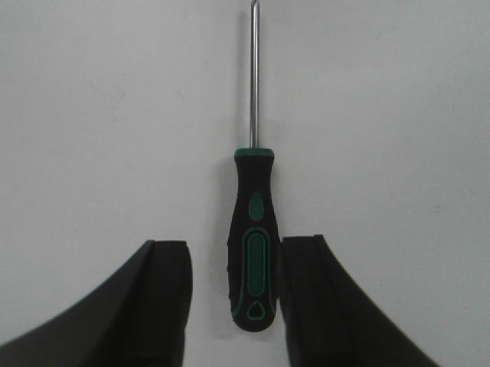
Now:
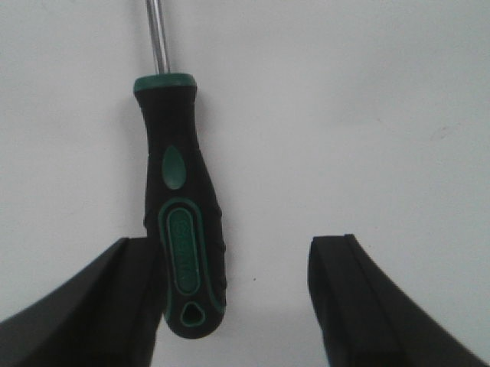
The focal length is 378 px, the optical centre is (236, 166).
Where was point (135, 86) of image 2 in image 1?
[236, 153]
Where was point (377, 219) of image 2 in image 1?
[387, 267]
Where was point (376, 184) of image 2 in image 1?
[388, 240]
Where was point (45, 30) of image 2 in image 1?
[180, 111]
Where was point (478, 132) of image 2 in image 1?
[462, 213]
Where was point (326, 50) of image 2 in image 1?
[358, 144]
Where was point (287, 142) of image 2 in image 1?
[327, 202]
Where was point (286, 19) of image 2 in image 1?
[333, 121]
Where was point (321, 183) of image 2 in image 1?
[348, 234]
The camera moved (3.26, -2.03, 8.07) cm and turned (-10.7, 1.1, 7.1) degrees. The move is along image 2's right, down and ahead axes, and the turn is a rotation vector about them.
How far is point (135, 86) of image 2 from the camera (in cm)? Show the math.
Same point in image 1: (236, 153)
Lens distortion: small
Corrected for the turn = (236, 153) rotated by (10.7, -1.1, -7.1) degrees = (223, 82)
Disparity in x = 223 - 135 = 88 px
Pixels from centre = 223 - 236 = -13 px
Depth = (focal length × move right - pixels from centre × move ahead) / disparity = (378 × 3.26 - (-13) × 8.07) / 88 = (1232.28 - (-104.91)) / 88 = 1337.19 / 88 = 15.2 cm
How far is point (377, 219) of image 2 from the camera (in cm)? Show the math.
Same point in image 1: (387, 267)
Lens distortion: small
Corrected for the turn = (387, 267) rotated by (10.7, -1.1, -7.1) degrees = (381, 176)
Disparity in y = 176 - 219 = -43 px
Pixels from centre = 176 - 166 = 10 px
Depth = (focal length × move down - pixels from centre × move ahead) / disparity = (378 × (-2.03) - 10 × 8.07) / (-43) = (-767.34 - 80.7) / (-43) = -848.04 / (-43) = 19.7 cm
